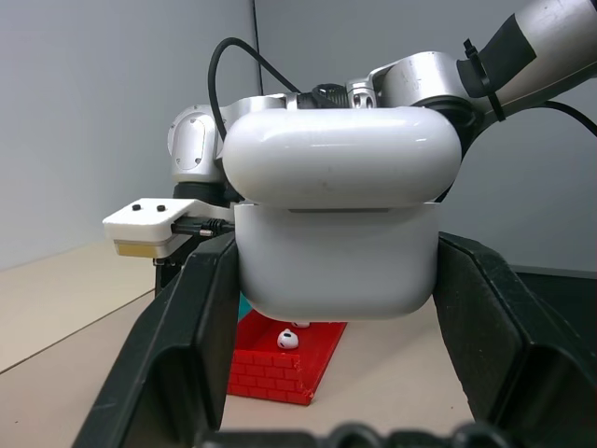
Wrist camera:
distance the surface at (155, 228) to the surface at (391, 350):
8 in
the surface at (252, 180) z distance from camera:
3 in
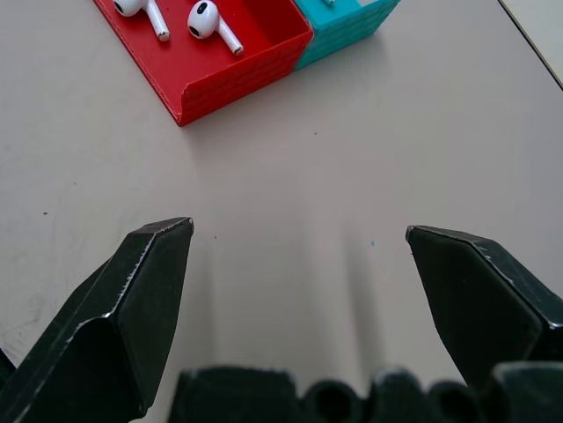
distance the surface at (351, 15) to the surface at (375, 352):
7 in
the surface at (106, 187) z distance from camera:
6 in
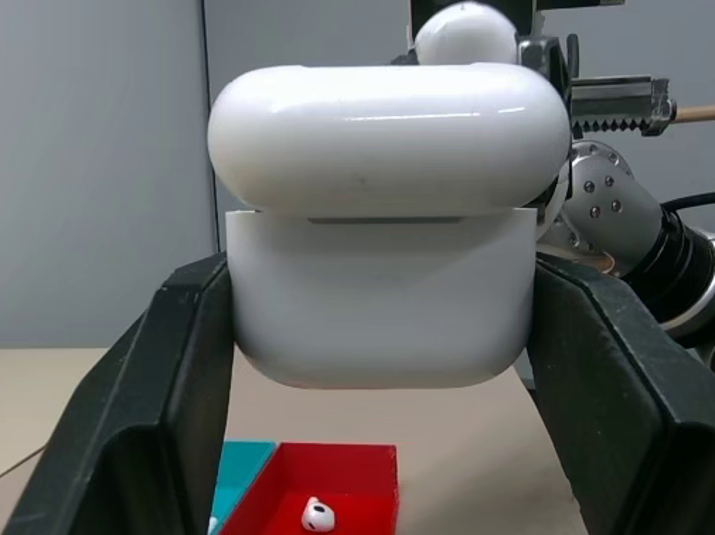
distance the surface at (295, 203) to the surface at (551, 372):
2 in
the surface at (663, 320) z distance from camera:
11 in
